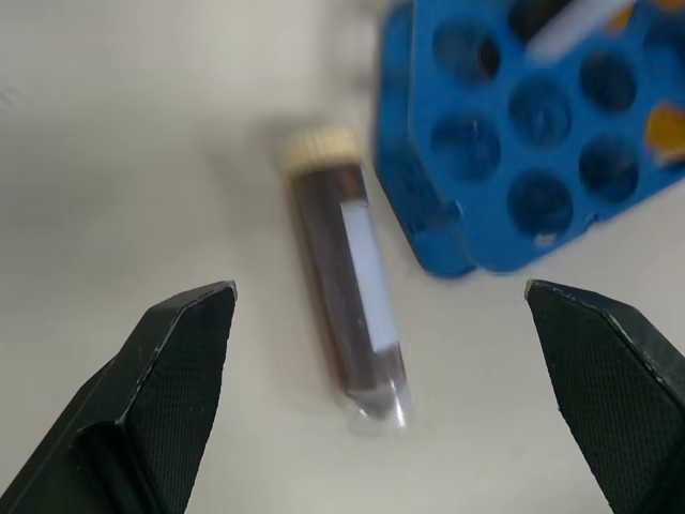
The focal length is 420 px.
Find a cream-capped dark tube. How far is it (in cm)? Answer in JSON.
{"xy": [322, 160], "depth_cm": 16.0}
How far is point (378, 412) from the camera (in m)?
0.174
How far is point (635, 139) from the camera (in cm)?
17.2
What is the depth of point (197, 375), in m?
0.078
